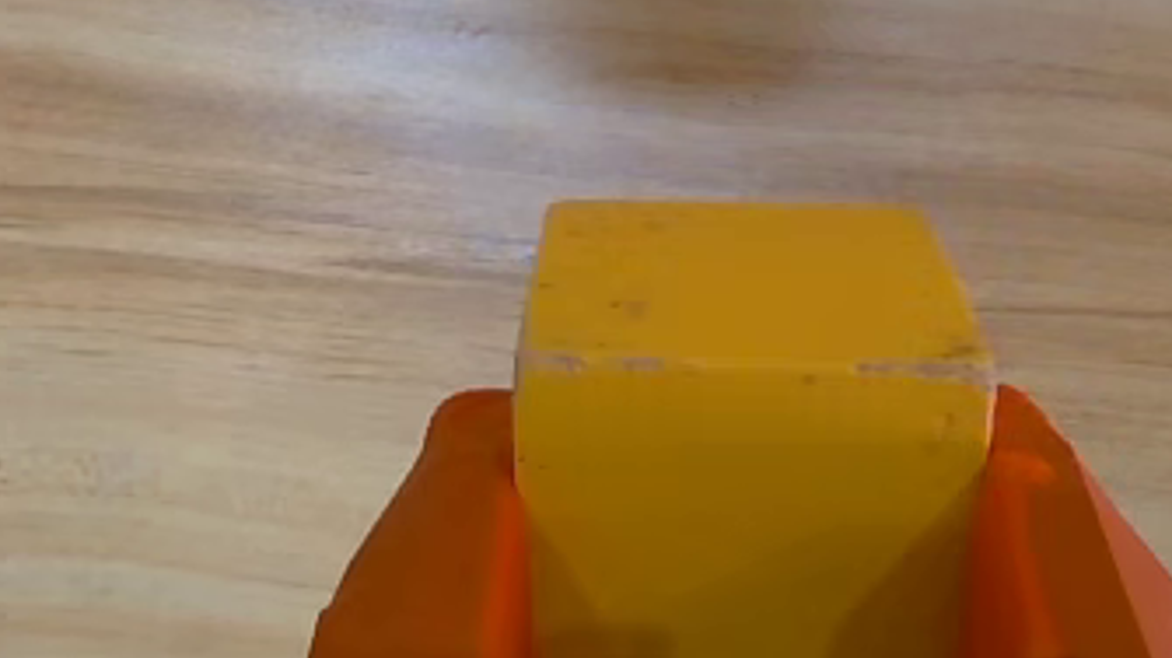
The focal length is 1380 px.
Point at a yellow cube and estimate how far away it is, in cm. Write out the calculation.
Pixel: (753, 383)
Opposite edges: (518, 463), (977, 469)
Apparent size = √((977 - 518)² + (469 - 463)²) = 459 px
Actual size ≈ 4.1 cm
Depth = focal length × actual size / apparent size = 1380 × 4.1 / 459 = 12.3 cm
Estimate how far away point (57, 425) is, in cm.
23.8
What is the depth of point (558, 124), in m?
0.216
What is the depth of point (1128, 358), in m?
0.241
